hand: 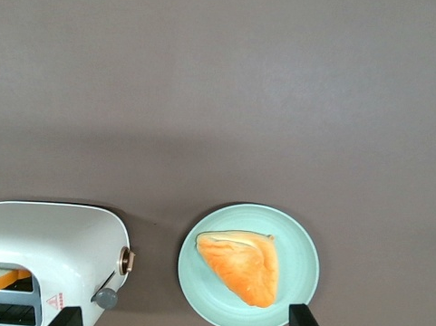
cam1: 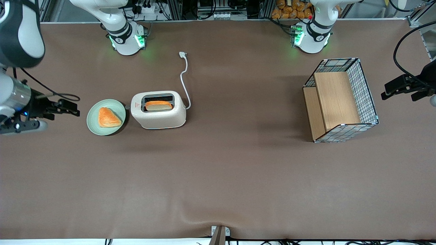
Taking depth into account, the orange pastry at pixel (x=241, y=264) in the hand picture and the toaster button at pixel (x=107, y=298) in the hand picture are 17.9cm apart.
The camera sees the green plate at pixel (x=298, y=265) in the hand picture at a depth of 50.6cm.
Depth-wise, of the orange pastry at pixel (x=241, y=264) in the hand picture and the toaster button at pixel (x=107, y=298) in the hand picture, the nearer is the toaster button.
